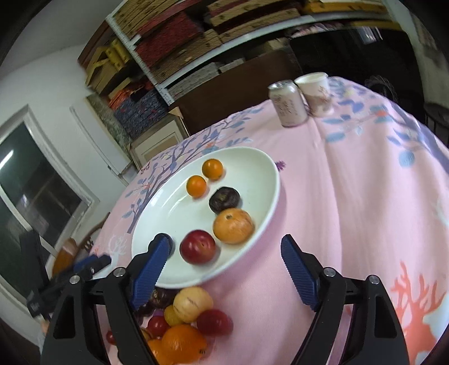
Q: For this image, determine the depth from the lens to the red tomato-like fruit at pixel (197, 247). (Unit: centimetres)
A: 17.2
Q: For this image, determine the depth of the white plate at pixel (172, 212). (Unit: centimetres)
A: 31.4
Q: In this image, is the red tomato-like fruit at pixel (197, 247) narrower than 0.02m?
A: no
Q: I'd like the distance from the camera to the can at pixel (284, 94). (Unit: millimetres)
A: 280
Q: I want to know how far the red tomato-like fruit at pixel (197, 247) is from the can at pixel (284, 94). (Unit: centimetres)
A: 30.3
